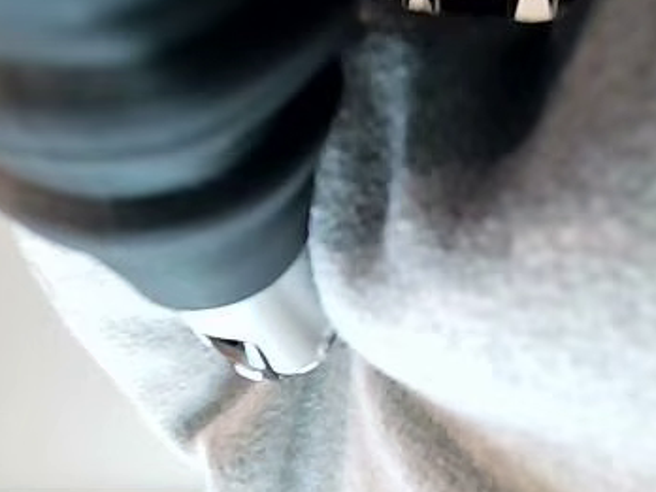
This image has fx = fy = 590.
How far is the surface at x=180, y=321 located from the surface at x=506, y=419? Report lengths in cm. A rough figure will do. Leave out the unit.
5
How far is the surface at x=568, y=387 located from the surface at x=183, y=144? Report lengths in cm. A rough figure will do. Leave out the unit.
6
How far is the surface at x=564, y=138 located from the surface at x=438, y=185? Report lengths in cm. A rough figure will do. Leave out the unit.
2
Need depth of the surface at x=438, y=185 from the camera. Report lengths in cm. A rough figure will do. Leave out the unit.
8
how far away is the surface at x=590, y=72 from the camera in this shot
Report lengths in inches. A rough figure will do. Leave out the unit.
3
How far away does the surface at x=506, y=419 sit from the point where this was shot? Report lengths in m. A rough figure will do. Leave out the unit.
0.09
